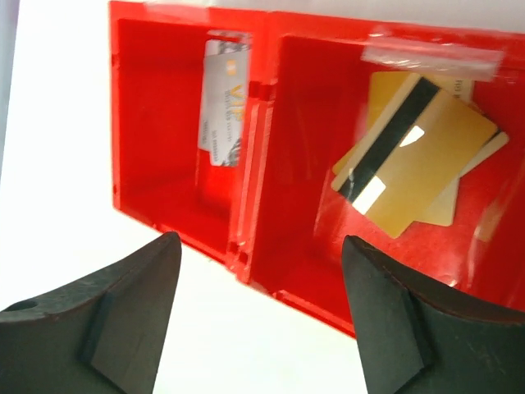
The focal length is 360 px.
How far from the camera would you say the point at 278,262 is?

About 23.1 centimeters

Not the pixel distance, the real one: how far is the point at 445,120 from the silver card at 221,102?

About 16.1 centimeters

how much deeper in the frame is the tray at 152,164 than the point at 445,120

About 7.8 centimeters

